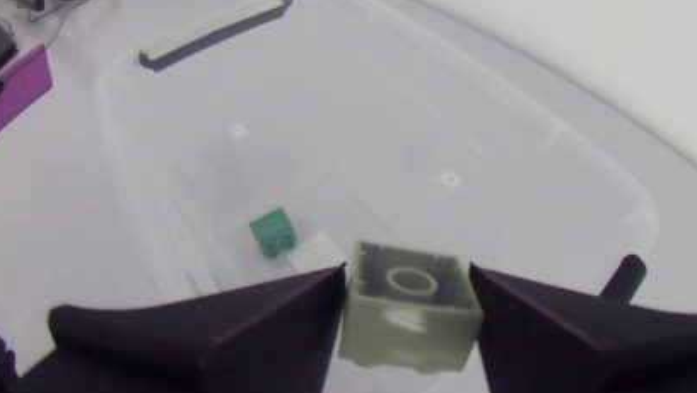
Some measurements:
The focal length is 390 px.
- pixel x=590, y=209-to-pixel x=547, y=103 depth gap: 0.265 metres
- distance camera to the pale green brick near x=412, y=305: 0.098 metres
- greater camera distance (pixel x=287, y=14, pixel x=568, y=146): Pixel x=287, y=14
- depth reading for pixel x=87, y=291: 0.308 metres
- depth reading for pixel x=641, y=154: 0.381 metres
- camera depth of pixel x=183, y=233: 0.333 metres
- line length pixel x=641, y=154 to the pale green brick near x=412, y=305: 0.452 metres
